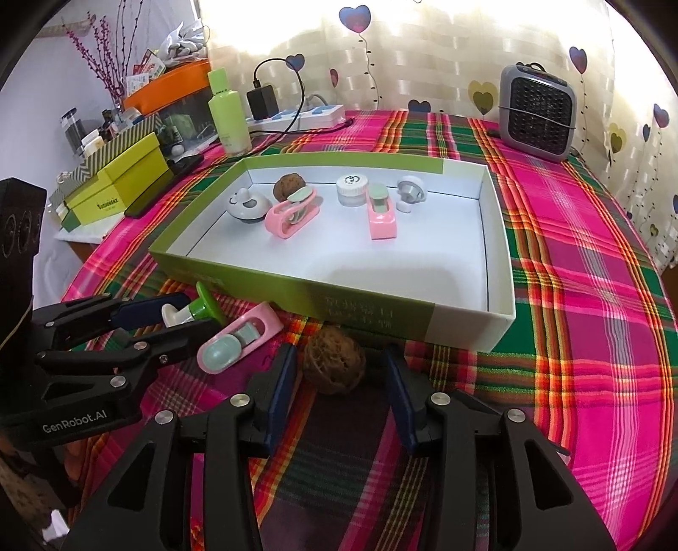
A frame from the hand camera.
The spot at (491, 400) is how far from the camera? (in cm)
10.1
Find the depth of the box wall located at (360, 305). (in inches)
4.7
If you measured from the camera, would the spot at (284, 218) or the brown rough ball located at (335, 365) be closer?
brown rough ball located at (335, 365)
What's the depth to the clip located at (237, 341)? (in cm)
12.4
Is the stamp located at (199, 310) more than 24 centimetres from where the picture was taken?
no
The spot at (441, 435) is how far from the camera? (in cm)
6.4
